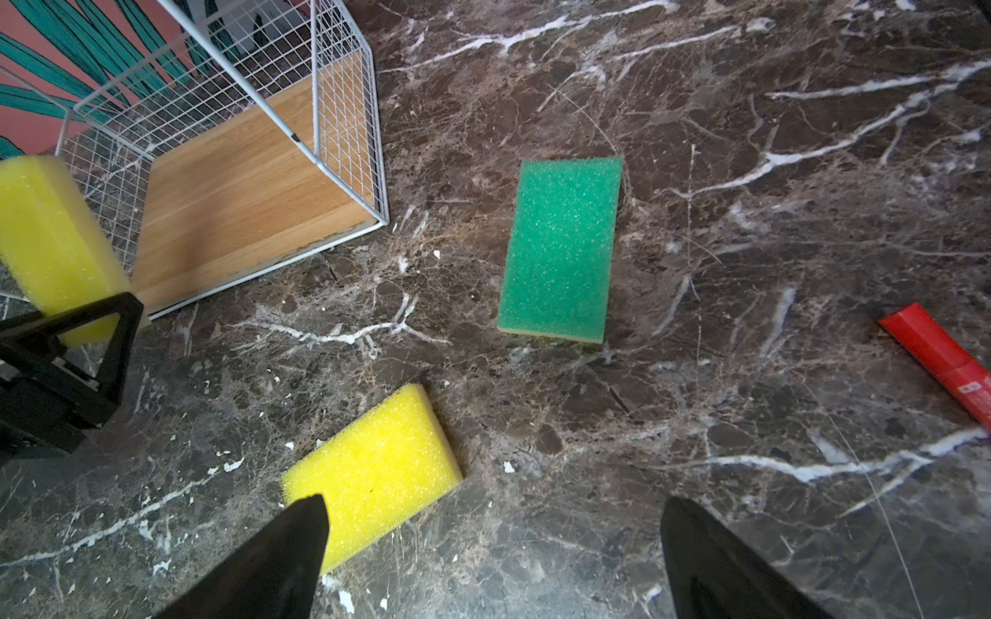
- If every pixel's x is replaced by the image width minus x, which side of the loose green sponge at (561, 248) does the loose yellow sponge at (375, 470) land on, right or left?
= right
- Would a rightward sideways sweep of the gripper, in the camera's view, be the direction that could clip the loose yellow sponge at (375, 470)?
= no
